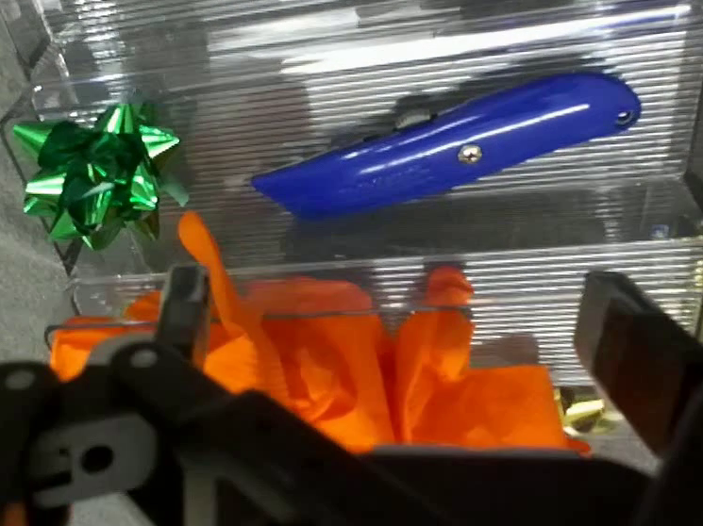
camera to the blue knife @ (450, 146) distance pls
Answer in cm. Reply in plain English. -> The blue knife @ (450, 146) lies at roughly 24.8 cm from the camera.
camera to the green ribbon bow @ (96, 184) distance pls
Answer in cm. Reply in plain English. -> The green ribbon bow @ (96, 184) lies at roughly 26.8 cm from the camera.
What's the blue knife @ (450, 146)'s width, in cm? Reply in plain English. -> The estimated width of the blue knife @ (450, 146) is 2.7 cm.
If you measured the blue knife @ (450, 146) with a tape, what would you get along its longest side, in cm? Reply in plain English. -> Based on the photo, the length of the blue knife @ (450, 146) is estimated at 13.0 cm.
